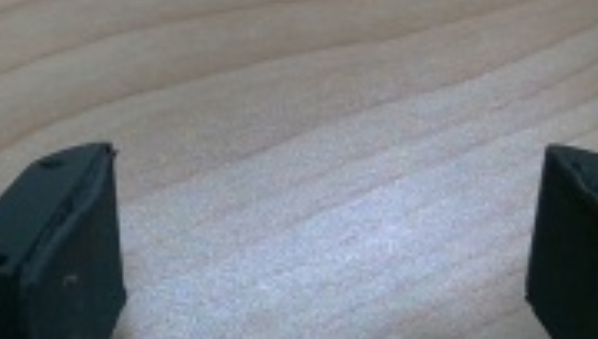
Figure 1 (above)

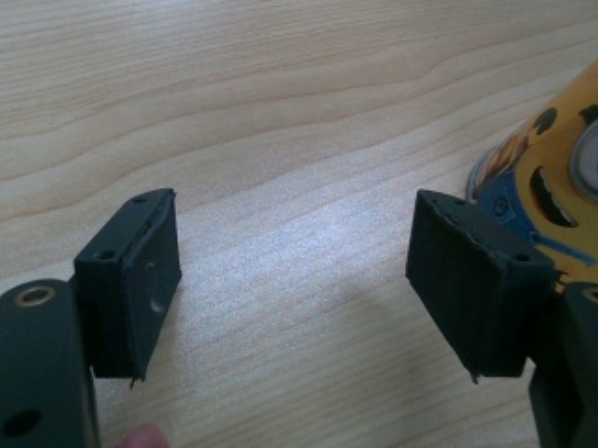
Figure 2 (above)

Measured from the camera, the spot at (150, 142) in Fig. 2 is 12.5 centimetres away.
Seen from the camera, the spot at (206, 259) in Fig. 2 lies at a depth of 11.3 centimetres.
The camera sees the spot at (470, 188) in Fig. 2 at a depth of 14.0 centimetres.
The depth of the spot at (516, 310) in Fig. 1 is 12.2 centimetres.
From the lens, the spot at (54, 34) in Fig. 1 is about 13.5 centimetres away.
